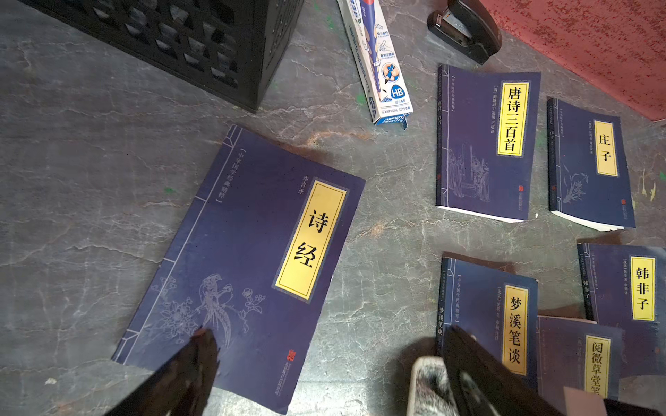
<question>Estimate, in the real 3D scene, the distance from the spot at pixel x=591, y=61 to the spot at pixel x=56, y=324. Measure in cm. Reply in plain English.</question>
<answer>The estimated distance from the spot at pixel x=56, y=324 to the spot at pixel x=591, y=61 is 81.6 centimetres.</answer>
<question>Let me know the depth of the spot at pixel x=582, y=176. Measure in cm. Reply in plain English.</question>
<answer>The camera is separated from the spot at pixel x=582, y=176 by 37.3 centimetres.</answer>
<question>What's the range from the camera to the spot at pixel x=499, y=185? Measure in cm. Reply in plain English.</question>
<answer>The scene depth at the spot at pixel x=499, y=185 is 30.6 centimetres.</answer>
